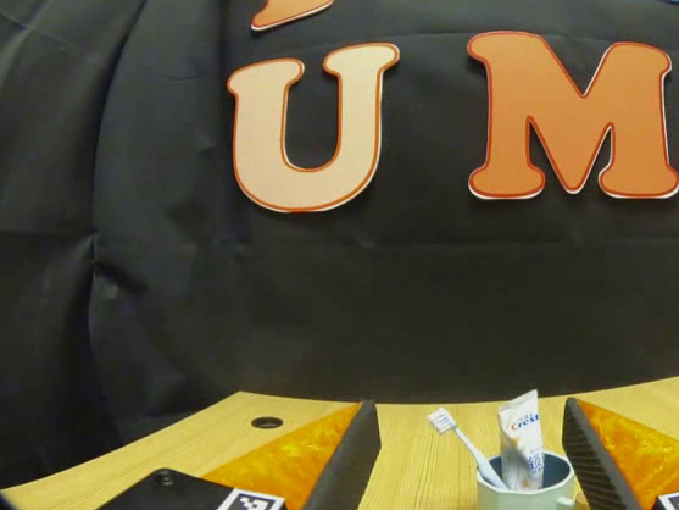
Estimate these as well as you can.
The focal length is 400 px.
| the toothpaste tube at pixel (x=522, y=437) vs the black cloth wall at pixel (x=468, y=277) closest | The toothpaste tube |
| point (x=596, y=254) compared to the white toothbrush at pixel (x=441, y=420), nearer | The white toothbrush at pixel (x=441, y=420) |
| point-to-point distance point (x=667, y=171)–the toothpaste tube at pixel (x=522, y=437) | 0.56 m |
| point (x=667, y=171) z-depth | 0.46 m |
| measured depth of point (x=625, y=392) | 0.52 m |
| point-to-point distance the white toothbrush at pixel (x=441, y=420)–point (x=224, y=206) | 0.57 m |
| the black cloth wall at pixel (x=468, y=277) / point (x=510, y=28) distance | 0.50 m |
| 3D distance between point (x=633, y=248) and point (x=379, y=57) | 0.57 m |
